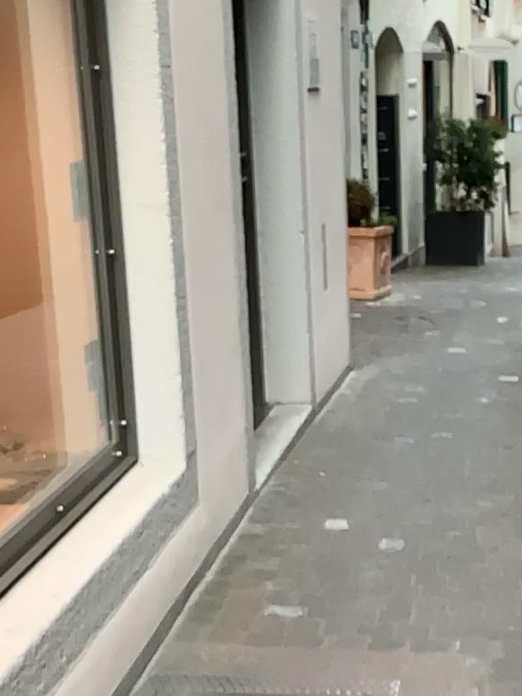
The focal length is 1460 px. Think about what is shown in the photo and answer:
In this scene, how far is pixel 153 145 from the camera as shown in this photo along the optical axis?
3984mm

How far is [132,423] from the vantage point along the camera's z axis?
407cm

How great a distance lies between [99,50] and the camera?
3.92 meters

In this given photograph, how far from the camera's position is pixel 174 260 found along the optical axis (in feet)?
13.4

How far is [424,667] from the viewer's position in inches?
141

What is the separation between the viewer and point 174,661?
12.2 ft
